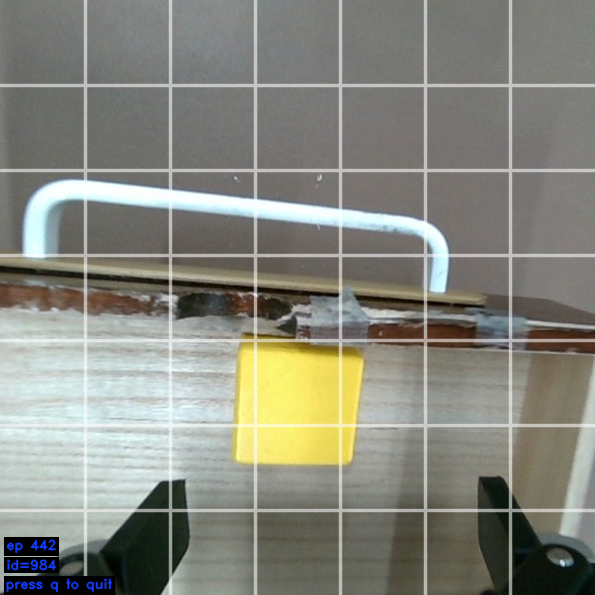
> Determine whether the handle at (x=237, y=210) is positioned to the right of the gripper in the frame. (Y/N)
N
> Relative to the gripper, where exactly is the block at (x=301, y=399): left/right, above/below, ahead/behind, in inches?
1 left; 1 up; 1 forward
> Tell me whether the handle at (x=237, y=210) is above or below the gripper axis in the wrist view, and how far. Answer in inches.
4 up
